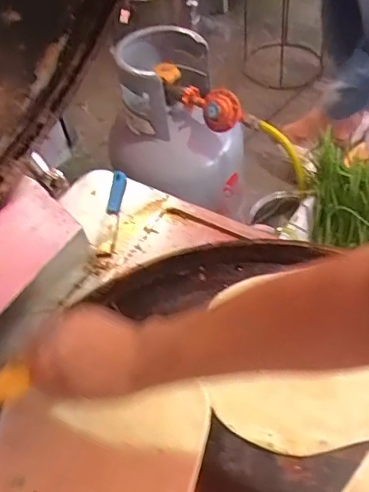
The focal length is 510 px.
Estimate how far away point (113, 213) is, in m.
0.729
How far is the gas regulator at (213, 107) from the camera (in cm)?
103.6
